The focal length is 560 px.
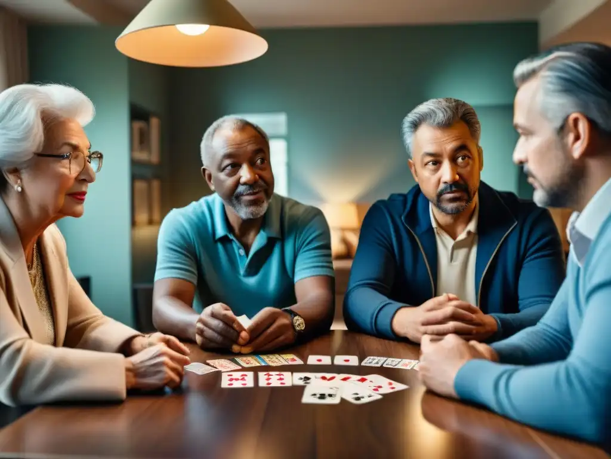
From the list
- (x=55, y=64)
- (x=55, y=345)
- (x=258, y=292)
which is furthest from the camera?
(x=55, y=64)

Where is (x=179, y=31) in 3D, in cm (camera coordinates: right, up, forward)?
(-45, 71, 201)

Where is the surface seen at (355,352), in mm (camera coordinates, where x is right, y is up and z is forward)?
(144, -351, 1596)

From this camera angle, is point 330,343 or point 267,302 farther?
point 267,302

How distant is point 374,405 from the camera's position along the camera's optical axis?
3.80 feet

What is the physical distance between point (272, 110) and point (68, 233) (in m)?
2.92

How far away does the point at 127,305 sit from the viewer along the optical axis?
5.12 meters

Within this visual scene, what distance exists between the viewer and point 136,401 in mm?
1197

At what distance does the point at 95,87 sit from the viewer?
197 inches

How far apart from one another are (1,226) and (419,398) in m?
1.05

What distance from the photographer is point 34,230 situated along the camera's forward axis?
1.44m

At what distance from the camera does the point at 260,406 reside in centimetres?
116

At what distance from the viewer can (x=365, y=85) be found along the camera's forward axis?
22.2 ft

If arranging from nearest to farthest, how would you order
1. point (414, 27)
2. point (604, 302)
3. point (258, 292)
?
point (604, 302) → point (258, 292) → point (414, 27)

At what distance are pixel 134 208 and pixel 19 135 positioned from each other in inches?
158

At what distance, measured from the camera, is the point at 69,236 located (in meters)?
4.98

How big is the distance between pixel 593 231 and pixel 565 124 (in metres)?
0.21

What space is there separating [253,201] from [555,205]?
1163 mm

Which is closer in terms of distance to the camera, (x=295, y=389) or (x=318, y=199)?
(x=295, y=389)

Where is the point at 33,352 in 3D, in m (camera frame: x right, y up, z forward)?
(-0.57, -0.26, 1.18)

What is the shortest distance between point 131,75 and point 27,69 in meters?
0.90

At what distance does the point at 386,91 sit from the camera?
22.2ft

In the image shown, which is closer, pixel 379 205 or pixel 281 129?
pixel 379 205
